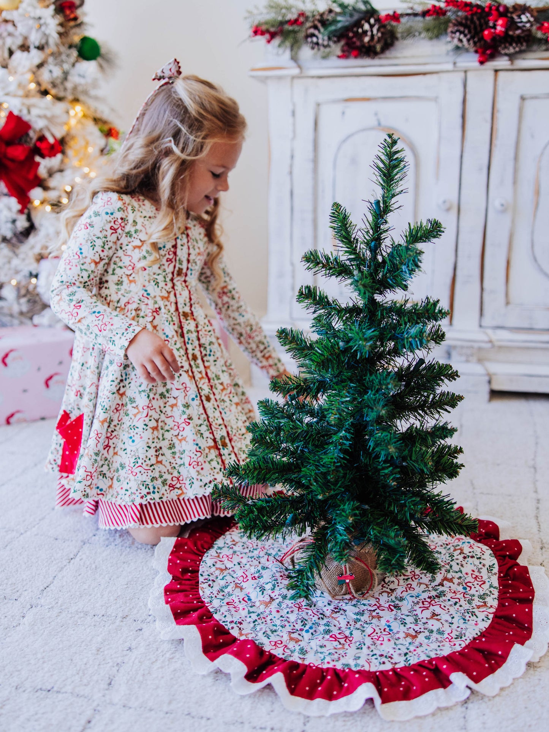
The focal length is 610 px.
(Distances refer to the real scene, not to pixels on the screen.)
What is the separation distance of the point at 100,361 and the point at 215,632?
1.67 feet

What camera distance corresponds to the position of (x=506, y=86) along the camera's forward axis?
158cm

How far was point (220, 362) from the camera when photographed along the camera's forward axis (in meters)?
1.18

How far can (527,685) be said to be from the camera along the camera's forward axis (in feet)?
2.31

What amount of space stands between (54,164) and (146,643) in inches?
53.0

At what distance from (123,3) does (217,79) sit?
42 centimetres

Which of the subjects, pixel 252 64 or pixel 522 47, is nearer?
pixel 522 47

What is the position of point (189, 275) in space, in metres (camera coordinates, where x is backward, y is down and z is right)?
(-1.16, -0.17, -0.16)

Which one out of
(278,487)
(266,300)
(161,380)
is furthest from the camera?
(266,300)

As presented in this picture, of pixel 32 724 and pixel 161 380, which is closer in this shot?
pixel 32 724

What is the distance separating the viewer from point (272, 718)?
67 cm

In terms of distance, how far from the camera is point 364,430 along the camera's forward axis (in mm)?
777

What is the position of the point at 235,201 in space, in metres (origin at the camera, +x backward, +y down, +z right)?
(-2.14, -0.58, -0.14)

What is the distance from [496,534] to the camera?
100 centimetres

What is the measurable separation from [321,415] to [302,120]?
3.81 ft

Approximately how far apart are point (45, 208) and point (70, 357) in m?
0.43

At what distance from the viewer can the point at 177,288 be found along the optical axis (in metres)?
1.12

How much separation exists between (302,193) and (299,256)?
0.18 m

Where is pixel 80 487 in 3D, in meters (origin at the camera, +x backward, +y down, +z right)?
(-1.00, 0.20, -0.32)

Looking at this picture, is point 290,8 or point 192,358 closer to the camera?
point 192,358

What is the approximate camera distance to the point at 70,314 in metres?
0.99

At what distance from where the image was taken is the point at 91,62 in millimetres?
1712

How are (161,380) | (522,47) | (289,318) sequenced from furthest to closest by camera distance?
(289,318)
(522,47)
(161,380)
